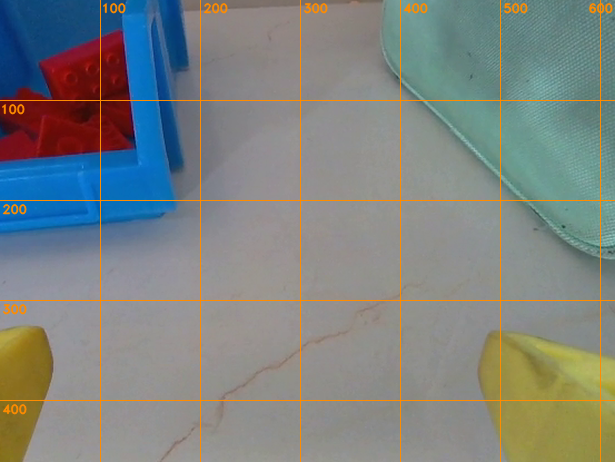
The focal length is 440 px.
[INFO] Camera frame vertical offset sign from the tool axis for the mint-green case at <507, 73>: Up.
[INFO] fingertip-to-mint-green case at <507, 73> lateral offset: Right 0.13 m.
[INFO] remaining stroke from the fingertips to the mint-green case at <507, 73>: 0.18 m.
